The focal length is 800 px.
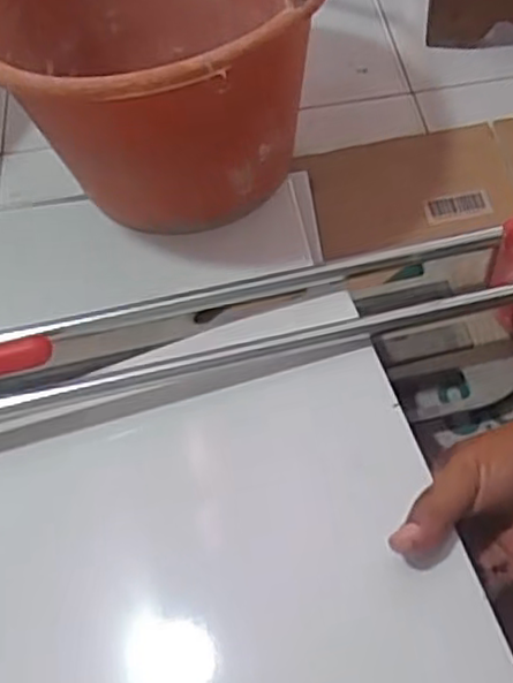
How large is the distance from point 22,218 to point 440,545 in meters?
0.451

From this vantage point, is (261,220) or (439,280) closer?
(439,280)

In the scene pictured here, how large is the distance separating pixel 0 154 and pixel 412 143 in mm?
393

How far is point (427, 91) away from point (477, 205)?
0.160 metres

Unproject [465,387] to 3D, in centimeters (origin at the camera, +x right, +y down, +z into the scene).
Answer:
(15.5, 3.3, 59.9)

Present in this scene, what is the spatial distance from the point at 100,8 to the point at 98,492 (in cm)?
41.7

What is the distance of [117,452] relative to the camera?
1.910ft

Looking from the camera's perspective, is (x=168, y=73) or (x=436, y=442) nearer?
(x=168, y=73)

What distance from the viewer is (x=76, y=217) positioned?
2.339 feet

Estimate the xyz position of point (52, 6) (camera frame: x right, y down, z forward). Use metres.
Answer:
(-0.178, -0.290, 0.671)

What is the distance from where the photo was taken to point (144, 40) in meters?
0.729

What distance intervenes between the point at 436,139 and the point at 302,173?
0.131m

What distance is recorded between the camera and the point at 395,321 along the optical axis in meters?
0.546

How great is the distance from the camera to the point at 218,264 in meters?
0.680

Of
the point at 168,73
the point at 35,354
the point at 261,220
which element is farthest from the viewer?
the point at 261,220

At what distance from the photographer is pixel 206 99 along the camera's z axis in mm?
523

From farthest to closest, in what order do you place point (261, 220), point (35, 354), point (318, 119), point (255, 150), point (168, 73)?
point (318, 119) → point (261, 220) → point (255, 150) → point (35, 354) → point (168, 73)

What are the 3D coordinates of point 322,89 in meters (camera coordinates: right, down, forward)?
(0.065, -0.252, 0.770)

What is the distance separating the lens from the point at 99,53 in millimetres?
718

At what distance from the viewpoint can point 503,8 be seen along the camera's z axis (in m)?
0.733

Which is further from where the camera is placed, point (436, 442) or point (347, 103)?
point (347, 103)

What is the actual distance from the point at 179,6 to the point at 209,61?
0.873ft

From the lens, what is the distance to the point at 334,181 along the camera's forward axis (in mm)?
712
